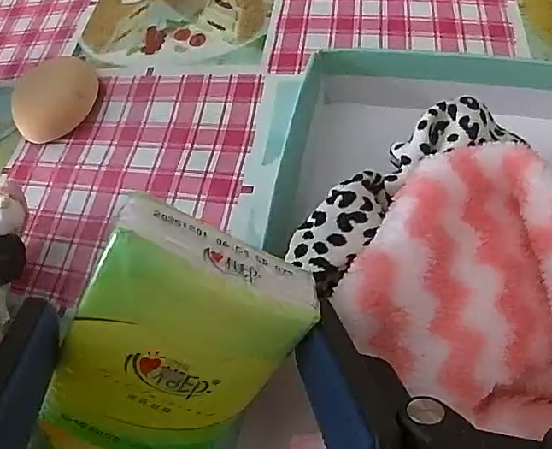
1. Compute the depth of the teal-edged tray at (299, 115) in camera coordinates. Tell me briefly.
Along the camera's viewing axis, the teal-edged tray at (299, 115) is 19.3cm out.
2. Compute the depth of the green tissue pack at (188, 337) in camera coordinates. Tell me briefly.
Along the camera's viewing axis, the green tissue pack at (188, 337) is 10.7cm out.
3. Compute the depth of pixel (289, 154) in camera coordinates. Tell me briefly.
Along the camera's viewing axis, pixel (289, 154) is 18.7cm out.
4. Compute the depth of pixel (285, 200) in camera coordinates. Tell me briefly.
Along the camera's viewing axis, pixel (285, 200) is 18.6cm out.
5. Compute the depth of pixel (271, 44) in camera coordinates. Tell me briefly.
Along the camera's viewing axis, pixel (271, 44) is 24.9cm out.
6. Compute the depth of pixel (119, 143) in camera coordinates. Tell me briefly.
Along the camera's viewing axis, pixel (119, 143) is 23.8cm out.
